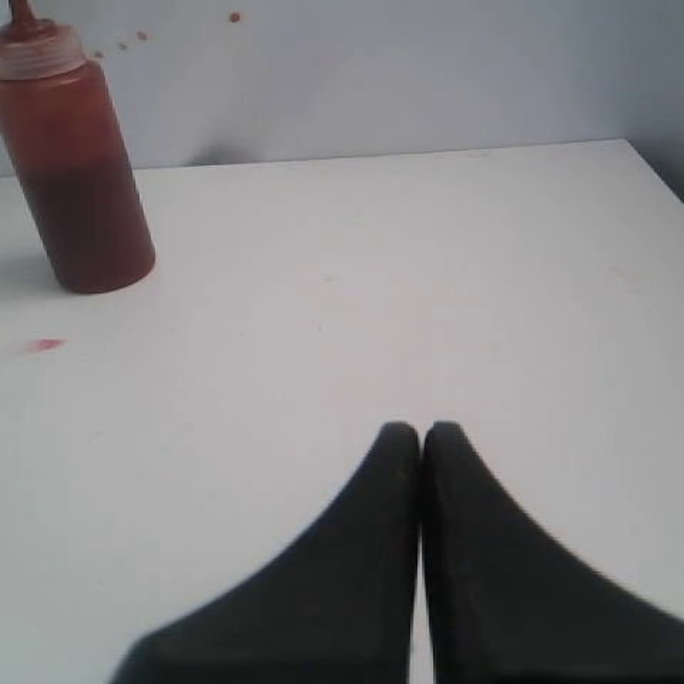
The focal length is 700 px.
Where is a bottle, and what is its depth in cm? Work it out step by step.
Pixel: (47, 93)
Opposite edges: (13, 163), (118, 125)
Size in pixels = √((118 − 13)² + (163 − 125)²) = 112 px
Physical size ≈ 7.0 cm
Depth = focal length × physical size ÷ size in pixels = 700 × 7.0 ÷ 112 = 43.8 cm
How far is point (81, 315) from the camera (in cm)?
48.3
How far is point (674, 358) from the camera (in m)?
0.42
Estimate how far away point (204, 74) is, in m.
0.65
